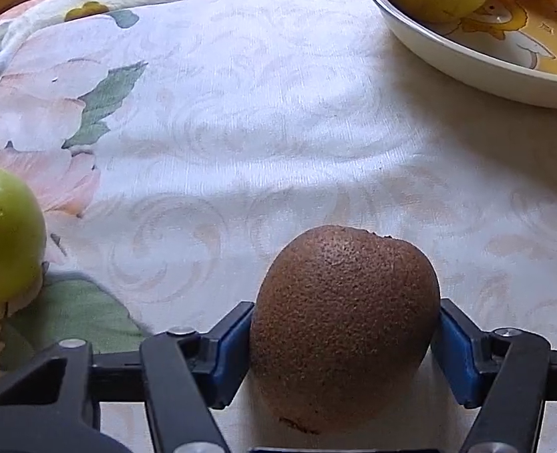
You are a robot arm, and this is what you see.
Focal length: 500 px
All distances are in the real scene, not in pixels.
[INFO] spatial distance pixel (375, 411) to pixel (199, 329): 2.8 in.
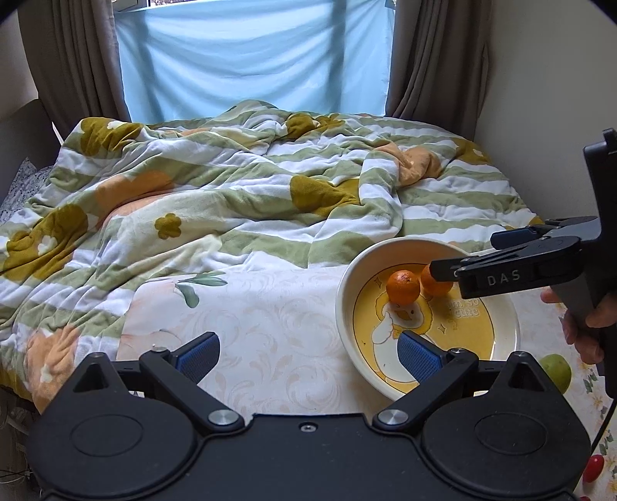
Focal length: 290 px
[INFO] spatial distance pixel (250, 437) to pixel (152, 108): 61.8 in.
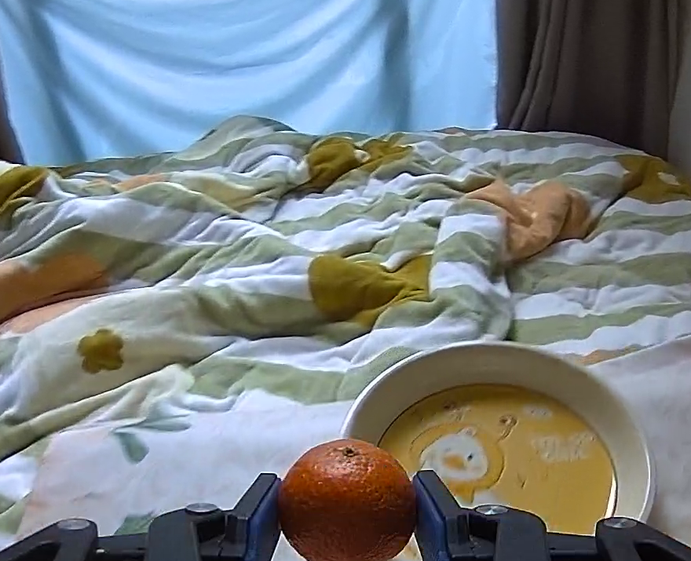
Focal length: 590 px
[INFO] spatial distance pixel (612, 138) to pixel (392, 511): 60.4 in.
